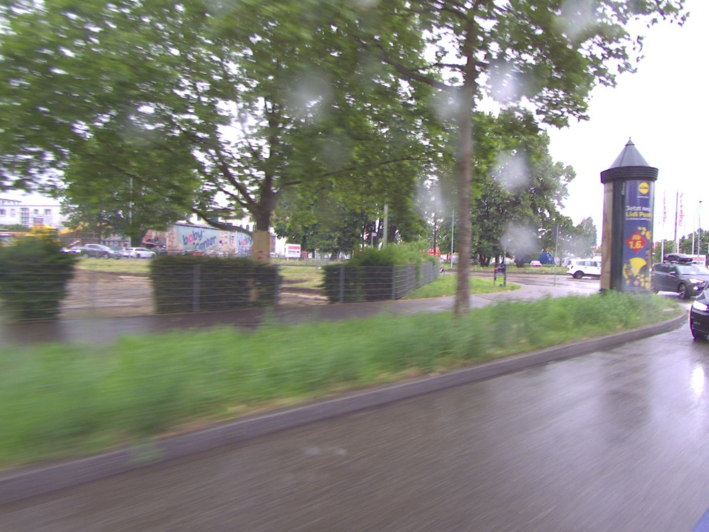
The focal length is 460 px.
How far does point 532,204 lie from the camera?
72.4 meters

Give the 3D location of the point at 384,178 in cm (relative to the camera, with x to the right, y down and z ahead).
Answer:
(116, -327, 1774)

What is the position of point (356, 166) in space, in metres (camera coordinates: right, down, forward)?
(0.09, -3.40, 16.42)

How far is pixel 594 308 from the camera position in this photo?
10.0m

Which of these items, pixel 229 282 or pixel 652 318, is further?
pixel 229 282

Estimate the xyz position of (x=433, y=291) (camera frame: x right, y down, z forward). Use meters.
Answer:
(3.36, 1.05, 19.47)

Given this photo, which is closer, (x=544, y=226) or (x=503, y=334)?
(x=503, y=334)

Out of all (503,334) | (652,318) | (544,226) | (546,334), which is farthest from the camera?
(544,226)

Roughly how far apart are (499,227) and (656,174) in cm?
5105

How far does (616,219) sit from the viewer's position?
14494 mm

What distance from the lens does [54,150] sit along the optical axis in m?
14.2

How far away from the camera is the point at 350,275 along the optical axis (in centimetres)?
1642

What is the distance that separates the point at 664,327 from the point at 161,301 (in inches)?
504

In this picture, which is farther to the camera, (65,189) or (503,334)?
(65,189)

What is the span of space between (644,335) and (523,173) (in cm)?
5892

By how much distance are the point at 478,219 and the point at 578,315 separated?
58454mm

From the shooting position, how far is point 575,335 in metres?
8.27

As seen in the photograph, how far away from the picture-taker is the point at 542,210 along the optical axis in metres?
71.9

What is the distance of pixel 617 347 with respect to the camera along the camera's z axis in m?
8.68

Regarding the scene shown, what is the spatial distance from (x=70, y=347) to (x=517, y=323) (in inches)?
293

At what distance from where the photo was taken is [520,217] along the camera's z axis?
62.2 meters

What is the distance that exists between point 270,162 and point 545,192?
61915 mm

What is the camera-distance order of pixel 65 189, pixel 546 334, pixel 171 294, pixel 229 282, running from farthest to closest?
pixel 65 189
pixel 229 282
pixel 171 294
pixel 546 334
